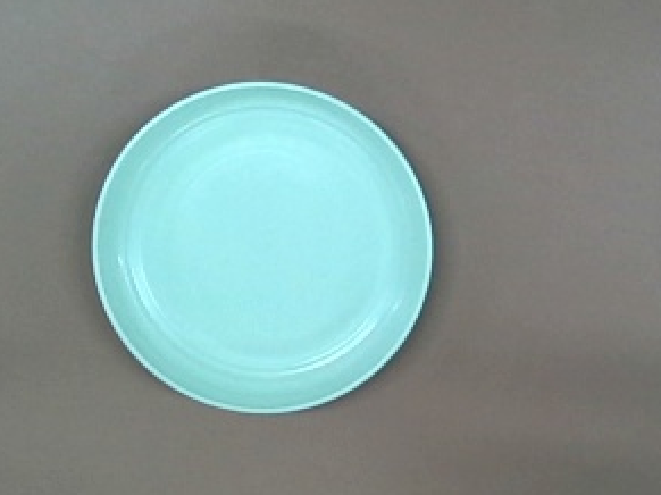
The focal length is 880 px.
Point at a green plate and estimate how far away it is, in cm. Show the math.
Pixel: (264, 246)
Endpoints: (91, 248), (432, 248)
Size in the image = 432 - 91 = 341 px
True size ≈ 20.0 cm
Depth = focal length × true size / size in the image = 880 × 20.0 / 341 = 51.6 cm
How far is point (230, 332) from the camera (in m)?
0.544
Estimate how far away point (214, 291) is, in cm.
54.1
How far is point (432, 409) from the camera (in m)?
0.568
